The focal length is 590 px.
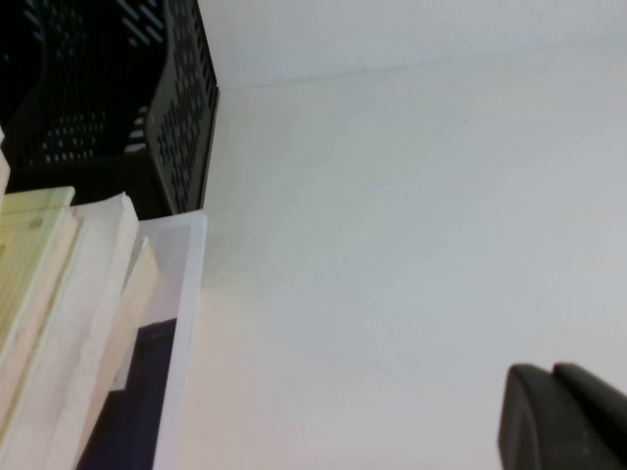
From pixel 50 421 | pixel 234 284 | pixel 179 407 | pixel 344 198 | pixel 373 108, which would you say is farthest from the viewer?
pixel 373 108

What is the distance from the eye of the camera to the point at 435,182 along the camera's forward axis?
424 millimetres

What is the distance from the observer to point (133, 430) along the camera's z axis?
246mm

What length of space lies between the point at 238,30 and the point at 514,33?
9.99 inches

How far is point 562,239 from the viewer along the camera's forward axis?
36.7 cm

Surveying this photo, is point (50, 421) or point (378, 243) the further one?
point (378, 243)

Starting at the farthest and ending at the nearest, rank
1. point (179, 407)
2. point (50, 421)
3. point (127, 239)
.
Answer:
point (127, 239) → point (179, 407) → point (50, 421)

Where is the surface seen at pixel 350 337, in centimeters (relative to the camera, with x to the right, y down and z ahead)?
(2.1, 4.9, 32.9)

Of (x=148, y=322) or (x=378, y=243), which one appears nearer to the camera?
(x=148, y=322)

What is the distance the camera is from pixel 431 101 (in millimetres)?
507

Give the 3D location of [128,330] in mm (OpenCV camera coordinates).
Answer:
(-86, 39, 280)

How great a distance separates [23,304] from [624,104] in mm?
451

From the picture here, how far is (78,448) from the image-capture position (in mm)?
234

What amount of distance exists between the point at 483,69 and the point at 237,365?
1.206 ft

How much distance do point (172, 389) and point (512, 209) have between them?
25.0cm

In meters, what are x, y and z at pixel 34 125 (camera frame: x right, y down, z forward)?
(-0.171, -0.076, 0.372)

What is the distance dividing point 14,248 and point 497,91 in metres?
0.403

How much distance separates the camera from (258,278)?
0.372m

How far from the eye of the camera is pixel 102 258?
0.888 ft

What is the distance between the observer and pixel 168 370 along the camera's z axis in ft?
0.880

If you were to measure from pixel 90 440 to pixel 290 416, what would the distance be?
0.096m

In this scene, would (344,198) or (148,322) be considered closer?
(148,322)

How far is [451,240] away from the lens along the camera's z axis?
0.378 metres
